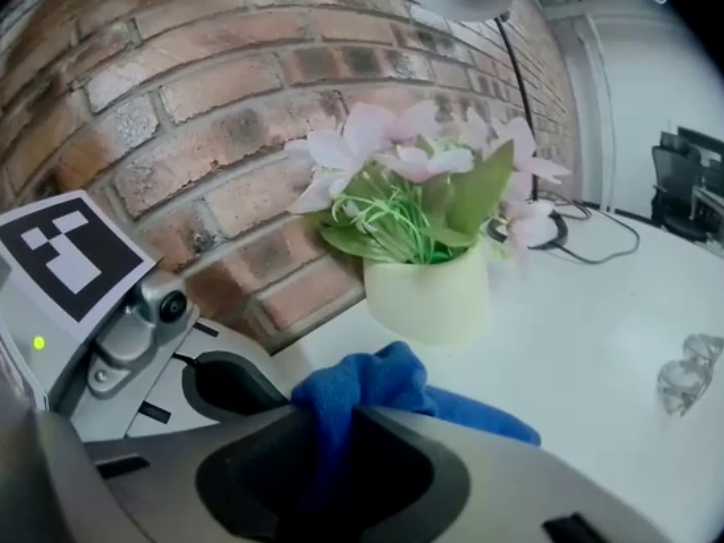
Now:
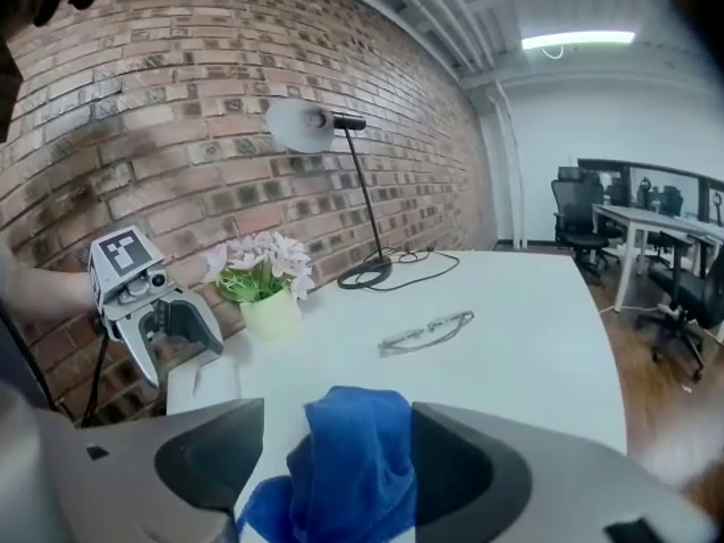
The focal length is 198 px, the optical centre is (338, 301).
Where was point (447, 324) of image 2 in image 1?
out of view
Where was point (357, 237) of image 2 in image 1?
hidden
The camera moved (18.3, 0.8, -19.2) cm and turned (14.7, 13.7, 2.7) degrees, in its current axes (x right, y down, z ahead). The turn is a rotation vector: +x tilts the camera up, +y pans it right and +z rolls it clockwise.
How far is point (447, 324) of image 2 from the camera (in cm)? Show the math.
Match in image 1: out of view, so can't triangulate
Estimated depth ≈ 26.5 cm
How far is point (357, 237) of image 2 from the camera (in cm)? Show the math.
Match in image 1: hidden, so can't triangulate
Estimated depth ≈ 65.1 cm
